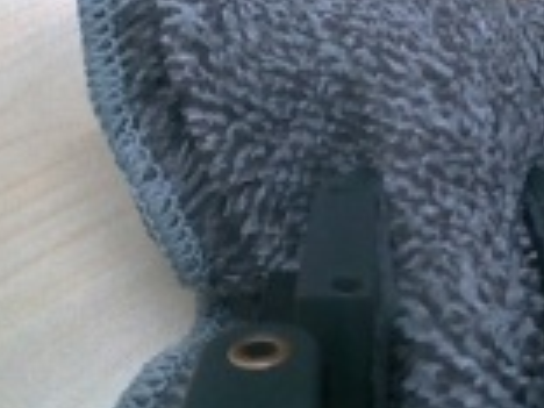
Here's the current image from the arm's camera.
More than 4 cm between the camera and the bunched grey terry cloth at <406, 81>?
yes

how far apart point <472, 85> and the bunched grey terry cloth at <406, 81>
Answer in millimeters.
8 mm

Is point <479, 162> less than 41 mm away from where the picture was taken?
no

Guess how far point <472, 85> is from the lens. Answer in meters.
0.086 m

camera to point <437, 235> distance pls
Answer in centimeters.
7.7 cm

